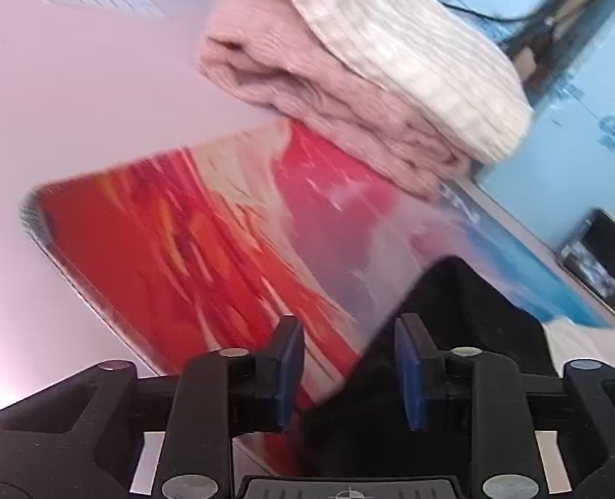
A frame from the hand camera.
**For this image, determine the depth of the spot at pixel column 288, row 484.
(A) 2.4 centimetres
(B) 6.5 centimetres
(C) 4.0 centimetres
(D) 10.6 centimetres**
B

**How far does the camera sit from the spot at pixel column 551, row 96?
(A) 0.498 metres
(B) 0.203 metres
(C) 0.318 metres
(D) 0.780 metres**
A

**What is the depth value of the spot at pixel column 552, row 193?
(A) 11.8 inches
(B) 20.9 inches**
B

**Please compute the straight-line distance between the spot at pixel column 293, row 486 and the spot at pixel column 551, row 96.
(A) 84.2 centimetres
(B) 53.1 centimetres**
B

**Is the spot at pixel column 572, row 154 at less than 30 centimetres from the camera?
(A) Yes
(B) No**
B

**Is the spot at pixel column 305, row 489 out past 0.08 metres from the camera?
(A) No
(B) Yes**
A

